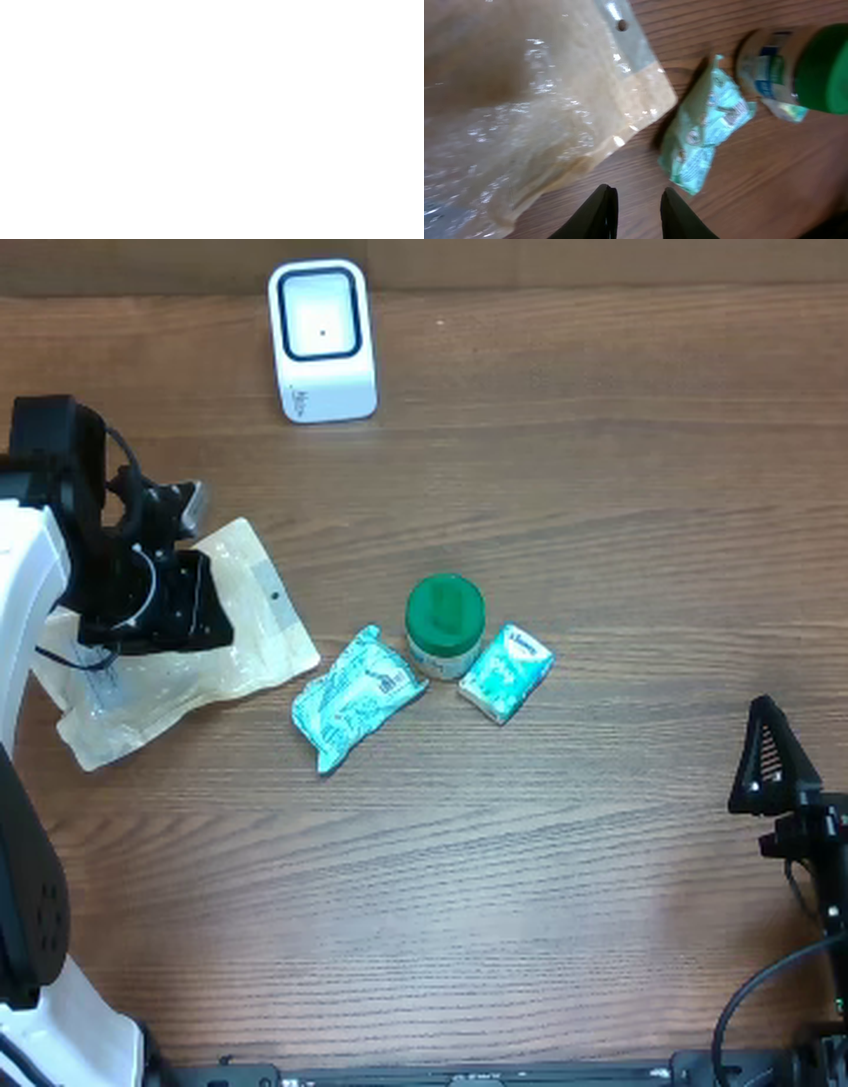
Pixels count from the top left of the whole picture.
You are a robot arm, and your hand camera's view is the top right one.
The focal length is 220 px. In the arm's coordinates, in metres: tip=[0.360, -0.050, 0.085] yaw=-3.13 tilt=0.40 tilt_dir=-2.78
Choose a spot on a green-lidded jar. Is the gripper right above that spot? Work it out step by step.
Green-lidded jar: pixel (821, 66)
Going straight down, the gripper lands at: (597, 135)
Error right in the image ≈ 0.145 m
Error up in the image ≈ 0.051 m
Image right, in the arm's axes = (cos(yaw), sin(yaw)) = (cos(-3.13), sin(-3.13)) = (-1.000, -0.012)
Image up, in the arm's axes = (-sin(yaw), cos(yaw)) = (0.012, -1.000)
Move = error right × image right + error up × image up = 0.145 × (-1.000, -0.012) + 0.051 × (0.012, -1.000) = (-0.144, -0.053) m
New position = tip + move = (0.360, -0.050) + (-0.144, -0.053) = (0.216, -0.103) m
Length of the move = √((-0.144)² + (-0.053)²) = 0.153 m
Lined up (within 0.02 m)? 0.153 ≥ 0.02, so no
